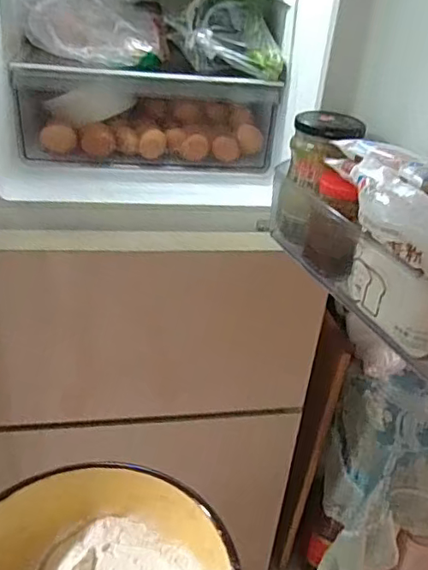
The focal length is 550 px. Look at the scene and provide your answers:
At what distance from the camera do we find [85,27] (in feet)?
2.902

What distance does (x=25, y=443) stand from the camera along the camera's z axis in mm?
965

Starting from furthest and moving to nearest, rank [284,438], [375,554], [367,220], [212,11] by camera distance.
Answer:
1. [284,438]
2. [375,554]
3. [212,11]
4. [367,220]

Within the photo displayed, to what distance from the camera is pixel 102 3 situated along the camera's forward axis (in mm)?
888

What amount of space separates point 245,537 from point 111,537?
876 millimetres

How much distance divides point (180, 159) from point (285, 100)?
0.201m

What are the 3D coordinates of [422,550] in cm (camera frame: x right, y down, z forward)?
(50.2, 63.9, 130.2)

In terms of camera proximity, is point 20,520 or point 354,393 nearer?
point 20,520

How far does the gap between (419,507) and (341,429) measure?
211 mm

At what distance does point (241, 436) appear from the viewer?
116.1cm

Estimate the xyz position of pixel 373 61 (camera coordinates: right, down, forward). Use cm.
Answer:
(19.3, -26.9, 66.1)

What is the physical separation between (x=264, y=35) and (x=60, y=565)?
31.83 inches

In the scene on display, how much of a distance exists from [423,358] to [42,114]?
80.0 centimetres

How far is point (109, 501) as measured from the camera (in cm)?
40.7

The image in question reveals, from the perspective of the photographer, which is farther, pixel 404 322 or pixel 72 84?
pixel 72 84

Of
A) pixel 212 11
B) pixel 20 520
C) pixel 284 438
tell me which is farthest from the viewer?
pixel 284 438

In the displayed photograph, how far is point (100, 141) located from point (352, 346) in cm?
62.8

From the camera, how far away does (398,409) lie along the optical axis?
1.047 metres

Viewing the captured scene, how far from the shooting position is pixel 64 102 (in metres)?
0.965

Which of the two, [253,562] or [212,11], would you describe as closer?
[212,11]

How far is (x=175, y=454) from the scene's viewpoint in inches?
44.36

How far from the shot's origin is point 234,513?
1175 millimetres

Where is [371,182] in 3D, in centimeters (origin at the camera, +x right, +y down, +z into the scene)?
(15.1, -9.8, 52.6)
